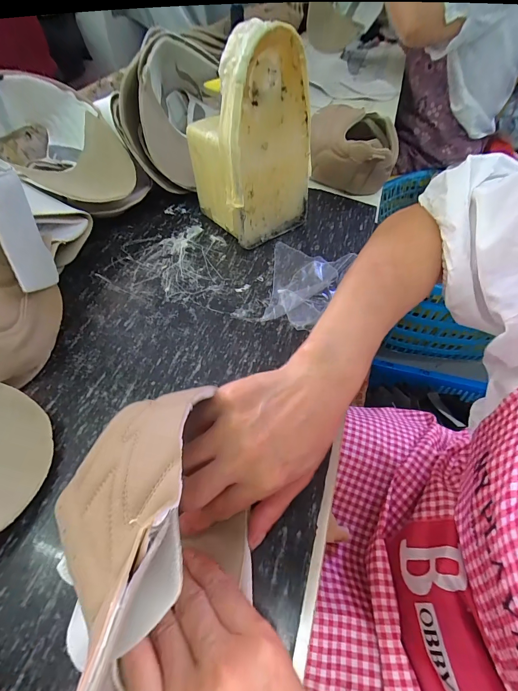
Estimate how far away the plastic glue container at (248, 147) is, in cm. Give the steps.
Edge pixels: (251, 18), (251, 248)
Actual size ~ 27.4 cm
Size in pixels = 248 - 18 = 230 px
Focal length ~ 330 px
Depth = focal length * actual size / size in pixels = 330 * 27.4 / 230 = 39.3 cm
